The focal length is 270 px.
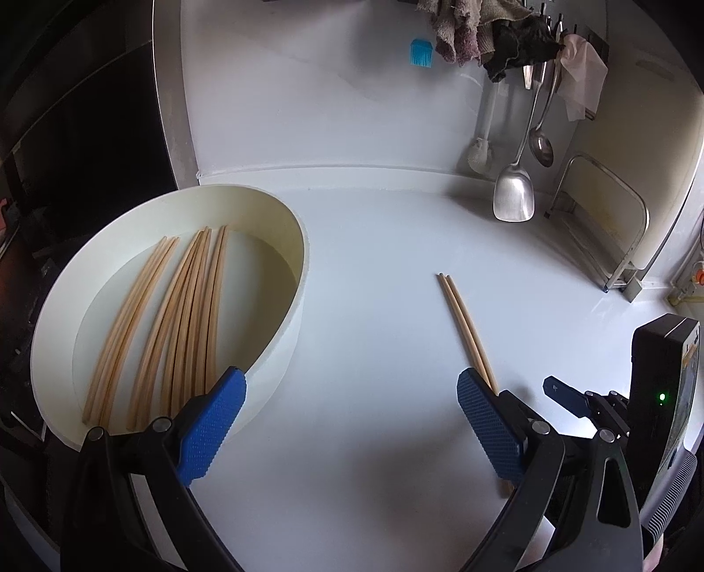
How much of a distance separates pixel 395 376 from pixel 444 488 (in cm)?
10.0

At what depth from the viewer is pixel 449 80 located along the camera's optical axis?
29.7 centimetres

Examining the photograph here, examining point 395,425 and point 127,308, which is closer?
point 395,425

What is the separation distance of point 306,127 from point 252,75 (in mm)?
124

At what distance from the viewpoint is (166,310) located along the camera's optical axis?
207mm

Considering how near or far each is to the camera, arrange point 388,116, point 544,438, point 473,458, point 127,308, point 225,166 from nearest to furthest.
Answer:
point 544,438 → point 473,458 → point 127,308 → point 388,116 → point 225,166

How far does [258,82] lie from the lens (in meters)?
0.289

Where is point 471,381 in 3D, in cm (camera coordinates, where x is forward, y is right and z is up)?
(9.7, 4.8, -3.5)

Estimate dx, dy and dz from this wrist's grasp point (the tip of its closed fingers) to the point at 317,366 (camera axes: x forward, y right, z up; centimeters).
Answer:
(8.4, -2.7, -2.4)

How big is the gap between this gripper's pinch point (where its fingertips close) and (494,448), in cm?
7.9

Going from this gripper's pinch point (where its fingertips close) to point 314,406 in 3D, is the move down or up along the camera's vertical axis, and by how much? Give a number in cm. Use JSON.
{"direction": "down", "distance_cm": 4.9}

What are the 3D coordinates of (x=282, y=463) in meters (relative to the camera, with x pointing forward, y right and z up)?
(0.159, -0.049, -0.118)

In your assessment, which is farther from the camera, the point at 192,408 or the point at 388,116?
the point at 388,116

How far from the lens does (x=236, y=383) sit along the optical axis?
0.096 metres

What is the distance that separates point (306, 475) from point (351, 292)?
0.175 metres

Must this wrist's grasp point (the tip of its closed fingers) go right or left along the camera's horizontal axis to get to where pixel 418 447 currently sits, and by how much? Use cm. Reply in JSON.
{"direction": "right", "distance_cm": 4.9}

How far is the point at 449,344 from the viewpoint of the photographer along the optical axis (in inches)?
9.22

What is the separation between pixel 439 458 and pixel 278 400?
0.426 feet

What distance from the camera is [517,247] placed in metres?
0.349

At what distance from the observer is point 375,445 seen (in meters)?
0.173

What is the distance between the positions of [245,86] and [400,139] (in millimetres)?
258

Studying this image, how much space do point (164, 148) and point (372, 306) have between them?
352 millimetres

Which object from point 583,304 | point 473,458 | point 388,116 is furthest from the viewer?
point 388,116

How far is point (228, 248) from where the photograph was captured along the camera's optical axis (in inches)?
10.61

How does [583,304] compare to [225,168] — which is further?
[225,168]

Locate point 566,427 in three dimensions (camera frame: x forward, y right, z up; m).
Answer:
(0.171, 0.201, -0.125)

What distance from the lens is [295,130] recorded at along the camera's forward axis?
0.356 meters
